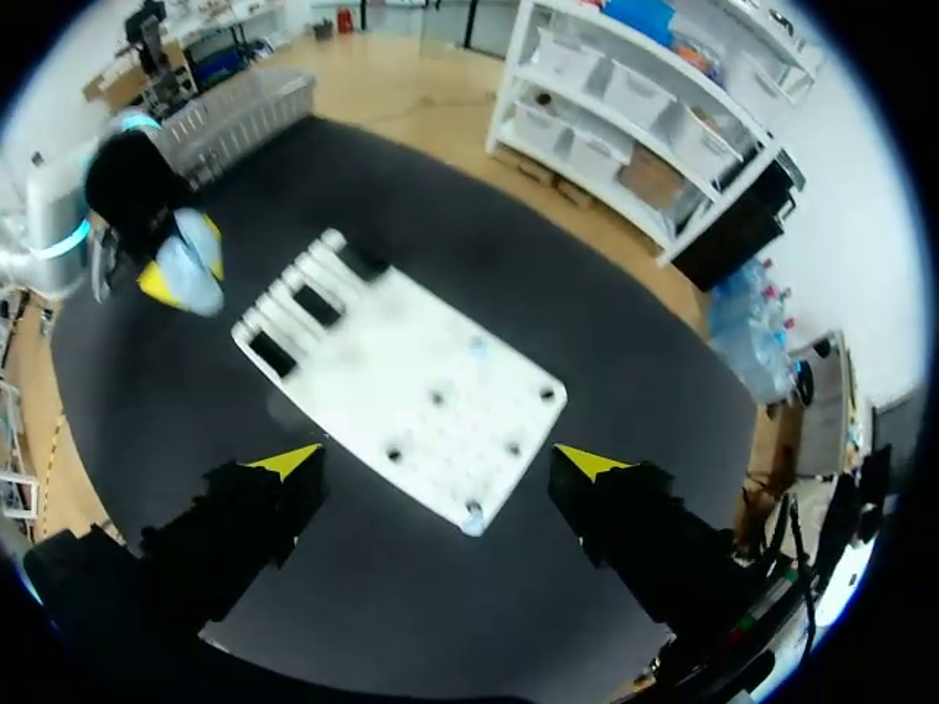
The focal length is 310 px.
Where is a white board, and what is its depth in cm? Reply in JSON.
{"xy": [408, 385], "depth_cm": 26.3}
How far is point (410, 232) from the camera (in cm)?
32.3
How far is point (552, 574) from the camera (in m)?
0.224
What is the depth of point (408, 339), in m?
0.276
